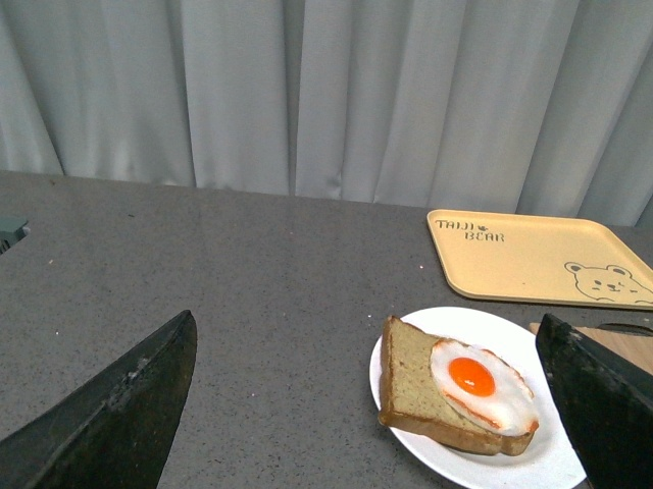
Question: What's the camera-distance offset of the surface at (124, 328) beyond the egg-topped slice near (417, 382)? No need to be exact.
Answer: approx. 89 mm

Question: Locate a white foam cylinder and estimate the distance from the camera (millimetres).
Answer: not found

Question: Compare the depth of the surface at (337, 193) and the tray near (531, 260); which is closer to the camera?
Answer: the tray near (531, 260)

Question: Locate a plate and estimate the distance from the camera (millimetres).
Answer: (480, 322), 457 mm

